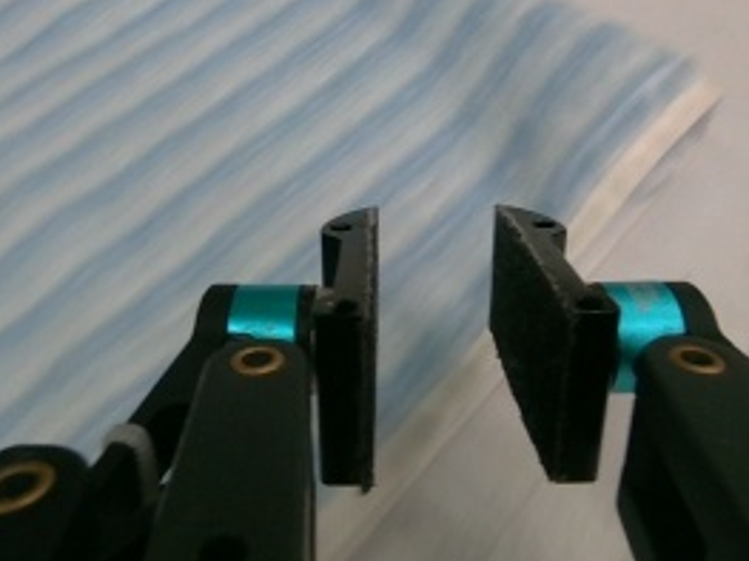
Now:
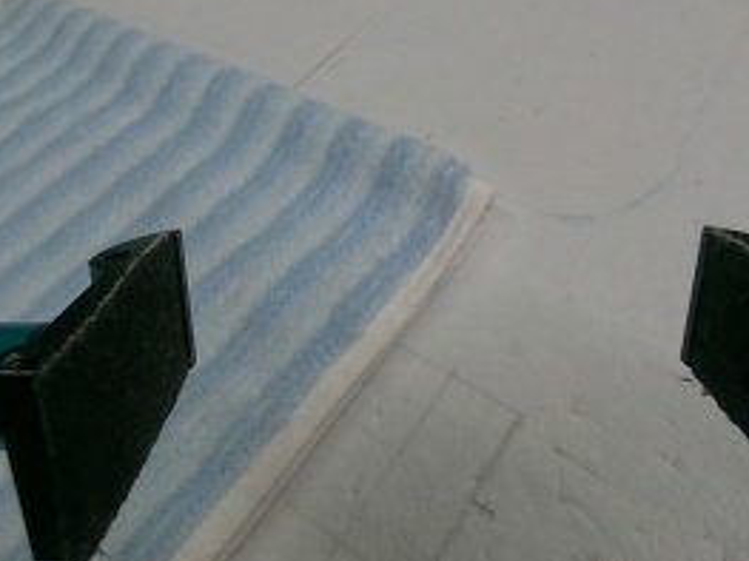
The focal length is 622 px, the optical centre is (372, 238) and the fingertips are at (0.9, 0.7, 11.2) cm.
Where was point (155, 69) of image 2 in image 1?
out of view
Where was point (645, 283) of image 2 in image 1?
out of view
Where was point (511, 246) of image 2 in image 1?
[740, 158]
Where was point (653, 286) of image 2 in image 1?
out of view
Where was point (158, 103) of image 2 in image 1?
out of view
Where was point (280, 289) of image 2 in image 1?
[480, 183]
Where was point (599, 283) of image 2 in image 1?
out of view
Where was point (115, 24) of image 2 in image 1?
out of view
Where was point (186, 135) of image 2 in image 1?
[363, 10]
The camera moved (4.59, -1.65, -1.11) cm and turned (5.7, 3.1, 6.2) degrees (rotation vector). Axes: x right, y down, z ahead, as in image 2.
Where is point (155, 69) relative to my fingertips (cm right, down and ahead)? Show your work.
In image 1: out of view, so can't triangulate
Depth ≈ 25.3 cm
Right of the camera = (x - centre x) × depth / focal length = (155 - 372) × 25.3 / 622 = -8.8 cm
Down from the camera = (y - centre y) × depth / focal length = (69 - 238) × 25.3 / 622 = -6.9 cm
Offset = (right, down, depth) - fingertips = (-8.8, -6.9, 25.3) - (0.9, 0.7, 11.2) = (-9.7, -7.6, 14.1) cm
Between the fingers? no
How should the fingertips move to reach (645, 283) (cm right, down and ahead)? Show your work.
In image 1: out of view, so can't triangulate
Depth ≈ 17.0 cm
Right of the camera = (x - centre x) × depth / focal length = (645 - 372) × 17.0 / 622 = 7.5 cm
Down from the camera = (y - centre y) × depth / focal length = (283 - 238) × 17.0 / 622 = 1.2 cm
Offset = (right, down, depth) - fingertips = (7.5, 1.2, 17.0) - (0.9, 0.7, 11.2) = (6.6, 0.5, 5.8) cm
Between the fingers? no
